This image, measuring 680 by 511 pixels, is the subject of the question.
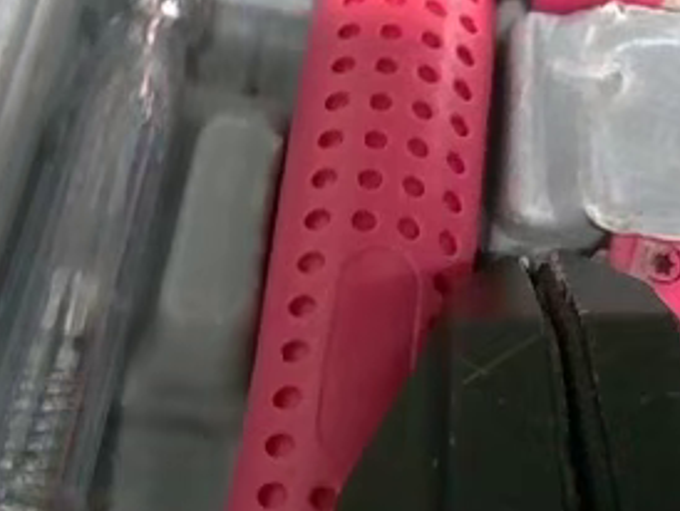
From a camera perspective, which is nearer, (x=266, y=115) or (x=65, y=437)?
(x=65, y=437)

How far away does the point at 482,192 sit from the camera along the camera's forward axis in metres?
0.11

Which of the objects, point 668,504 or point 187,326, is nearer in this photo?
point 668,504

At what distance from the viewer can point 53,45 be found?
4.25 inches

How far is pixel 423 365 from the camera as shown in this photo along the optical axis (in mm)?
76

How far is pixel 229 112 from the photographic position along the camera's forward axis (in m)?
0.11

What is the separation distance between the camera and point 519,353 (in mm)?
72

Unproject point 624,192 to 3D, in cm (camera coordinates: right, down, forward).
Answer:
(3.2, -0.7, 10.5)

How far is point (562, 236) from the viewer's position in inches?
4.20

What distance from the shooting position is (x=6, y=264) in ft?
0.33

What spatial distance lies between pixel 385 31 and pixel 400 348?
1.43 inches

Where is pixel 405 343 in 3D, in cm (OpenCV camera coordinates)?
(0.7, 0.8, 9.5)

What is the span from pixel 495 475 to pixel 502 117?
0.06 meters

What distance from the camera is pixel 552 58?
115 millimetres

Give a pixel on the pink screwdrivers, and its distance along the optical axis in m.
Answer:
(371, 288), 0.097 m

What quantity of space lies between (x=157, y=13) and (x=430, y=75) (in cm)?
3.2

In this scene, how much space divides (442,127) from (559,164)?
0.01m

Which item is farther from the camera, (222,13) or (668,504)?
(222,13)
